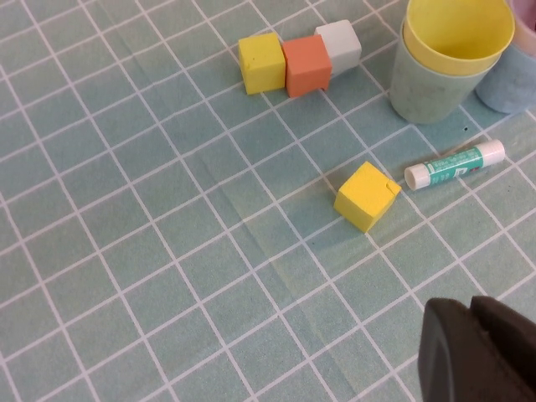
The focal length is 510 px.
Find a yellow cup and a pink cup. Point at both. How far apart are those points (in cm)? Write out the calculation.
Yellow cup: at (455, 37), depth ≈ 42.1 cm
Pink cup: at (523, 14), depth ≈ 39.8 cm
Gap across the image ≈ 4.6 cm
Depth gap = 42.1 − 39.8 = 2.3 cm
Distance = √(gap across the image² + depth gap²) = √(4.6² + 2.3²) = 5.1 cm
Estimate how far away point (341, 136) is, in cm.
44.7
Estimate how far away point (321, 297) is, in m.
0.393
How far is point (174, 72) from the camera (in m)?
0.473
